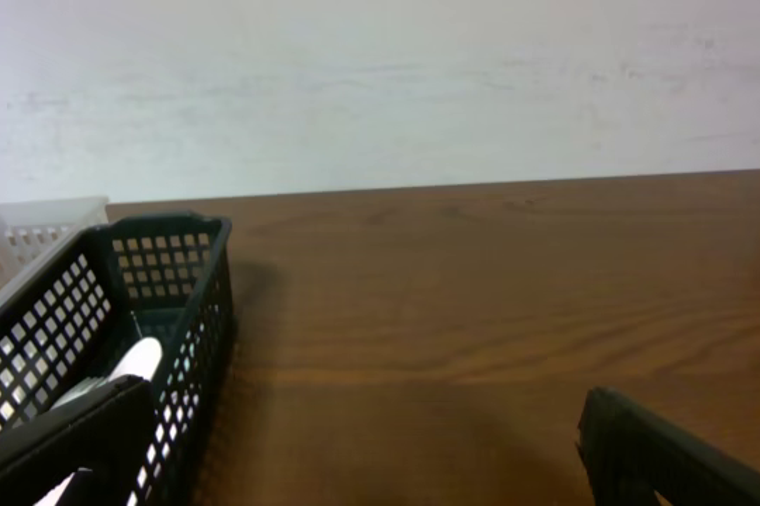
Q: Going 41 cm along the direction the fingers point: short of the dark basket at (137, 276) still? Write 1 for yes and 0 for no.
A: 0
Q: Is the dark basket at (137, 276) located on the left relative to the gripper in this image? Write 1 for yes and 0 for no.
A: 1
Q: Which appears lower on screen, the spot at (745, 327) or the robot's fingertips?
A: the robot's fingertips
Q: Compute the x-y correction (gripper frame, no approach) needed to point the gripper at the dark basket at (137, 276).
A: left: 19.6 cm / down: 11.1 cm
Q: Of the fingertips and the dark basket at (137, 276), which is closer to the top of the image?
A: the dark basket at (137, 276)
